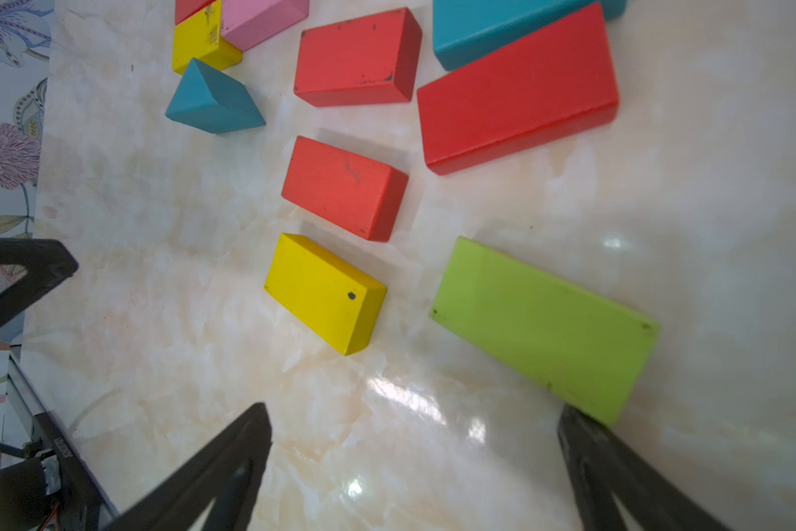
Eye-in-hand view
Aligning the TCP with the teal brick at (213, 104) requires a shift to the left.
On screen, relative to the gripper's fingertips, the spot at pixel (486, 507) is lower.
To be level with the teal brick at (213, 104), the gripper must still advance 0.113 m.
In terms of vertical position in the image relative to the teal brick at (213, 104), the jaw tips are further down.
